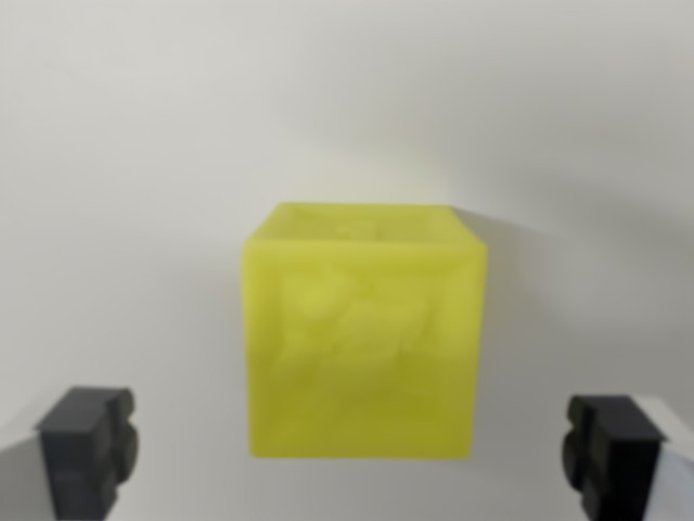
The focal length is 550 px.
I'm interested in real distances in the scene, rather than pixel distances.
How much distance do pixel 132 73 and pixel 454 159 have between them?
0.315 feet

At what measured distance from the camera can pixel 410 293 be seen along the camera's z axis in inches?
4.74

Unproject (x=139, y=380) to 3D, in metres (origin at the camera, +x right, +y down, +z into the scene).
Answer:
(-0.072, 0.039, 0.184)

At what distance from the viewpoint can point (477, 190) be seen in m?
0.166

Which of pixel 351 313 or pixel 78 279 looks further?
pixel 78 279

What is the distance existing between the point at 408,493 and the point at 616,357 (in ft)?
0.279

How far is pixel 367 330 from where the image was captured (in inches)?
4.81

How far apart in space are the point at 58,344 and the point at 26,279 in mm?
23

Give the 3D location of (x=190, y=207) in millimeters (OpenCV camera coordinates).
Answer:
(-50, -17, 168)

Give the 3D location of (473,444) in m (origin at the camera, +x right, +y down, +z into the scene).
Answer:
(0.041, 0.063, 0.190)

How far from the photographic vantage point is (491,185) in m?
0.166

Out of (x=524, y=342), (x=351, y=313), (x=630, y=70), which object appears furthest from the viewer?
(x=524, y=342)

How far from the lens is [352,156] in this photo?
16.4cm

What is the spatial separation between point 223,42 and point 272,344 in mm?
89

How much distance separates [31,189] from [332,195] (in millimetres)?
90

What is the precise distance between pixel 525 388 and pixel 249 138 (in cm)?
12.0

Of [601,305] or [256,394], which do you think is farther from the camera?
[601,305]

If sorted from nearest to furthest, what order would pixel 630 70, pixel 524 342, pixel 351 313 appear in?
pixel 351 313
pixel 630 70
pixel 524 342

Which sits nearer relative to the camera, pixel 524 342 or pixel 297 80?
pixel 297 80

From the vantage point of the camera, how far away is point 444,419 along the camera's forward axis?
5.08 inches

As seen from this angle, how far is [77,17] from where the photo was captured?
0.154 meters

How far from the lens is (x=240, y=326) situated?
0.178m

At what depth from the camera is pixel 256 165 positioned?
0.165 metres
